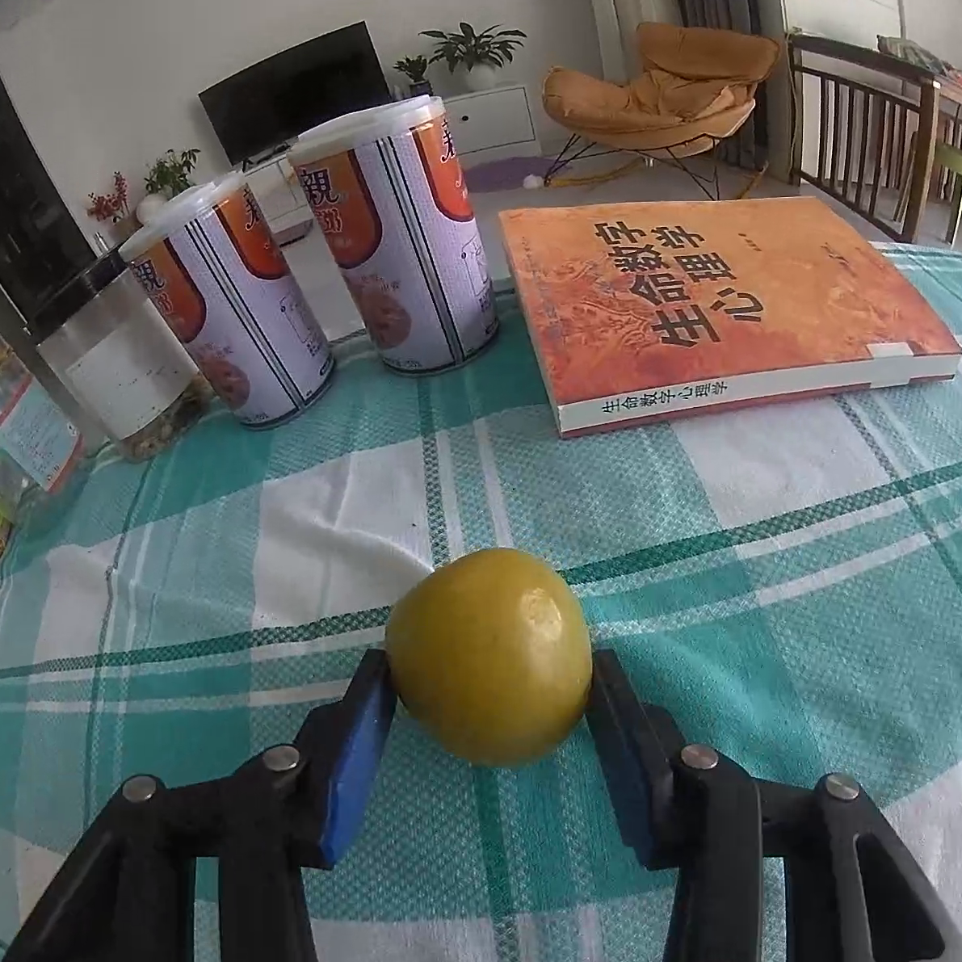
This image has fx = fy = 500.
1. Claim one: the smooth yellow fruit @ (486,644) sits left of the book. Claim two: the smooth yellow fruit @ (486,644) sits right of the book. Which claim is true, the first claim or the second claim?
the first claim
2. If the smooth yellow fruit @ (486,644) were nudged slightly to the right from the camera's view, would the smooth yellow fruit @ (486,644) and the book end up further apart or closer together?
closer together
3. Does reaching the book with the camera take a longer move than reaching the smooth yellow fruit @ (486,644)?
yes
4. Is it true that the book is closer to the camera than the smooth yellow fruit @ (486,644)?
no
